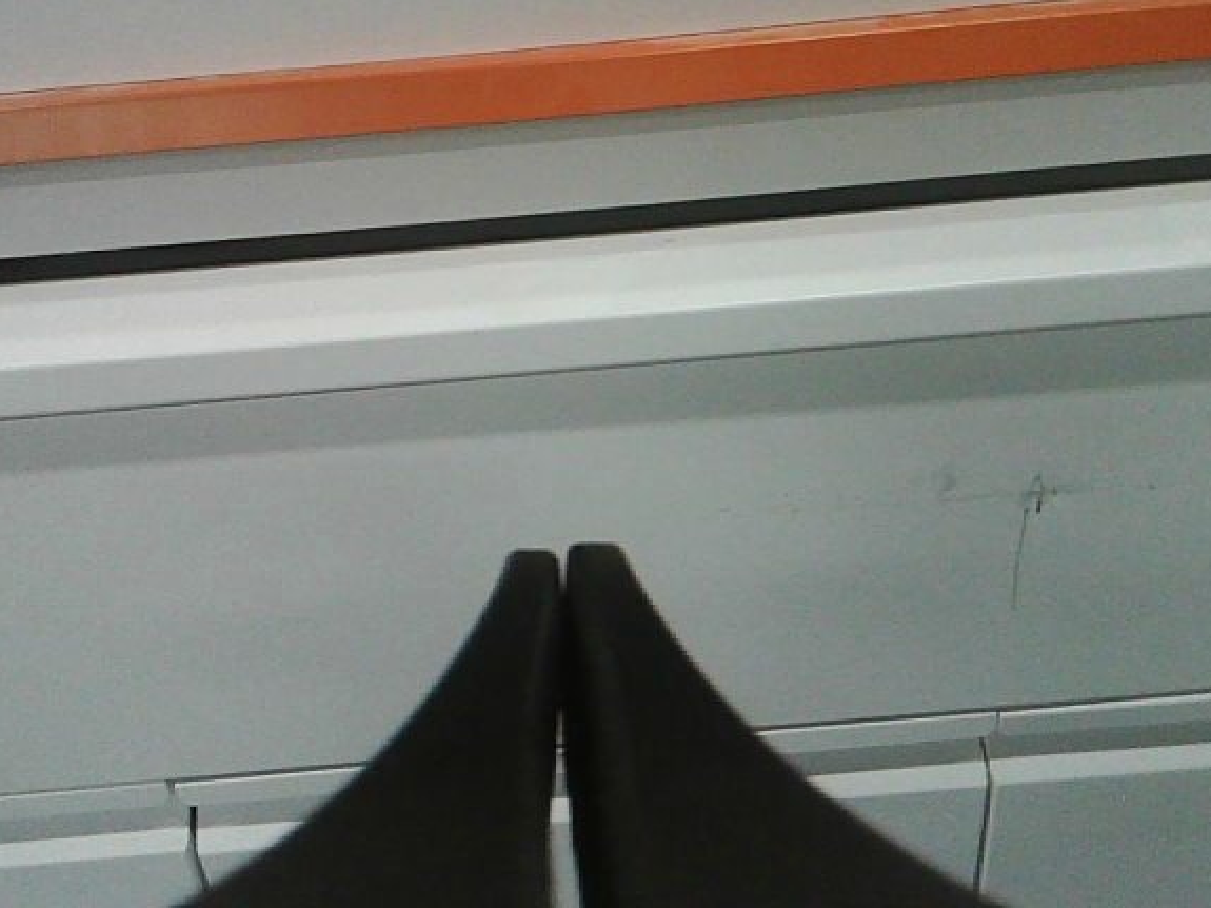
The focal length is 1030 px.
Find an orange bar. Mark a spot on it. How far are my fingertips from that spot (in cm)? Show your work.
Where the fingertips would meet: pixel (562, 614), depth ≈ 12.0 cm
Orange bar: pixel (586, 74), depth ≈ 36.0 cm
Ahead = object depth - fingertip depth = 36.0 - 12.0 = 24.0 cm
Right of the fingertips ≈ 0.9 cm
Down from the fingertips ≈ -12.7 cm
Distance = √(ahead² + right² + down²) = √(24.0² + 0.9² + (-12.7)²) = 27.2 cm
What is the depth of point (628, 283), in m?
0.371
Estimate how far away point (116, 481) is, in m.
0.391
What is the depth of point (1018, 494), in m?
0.399
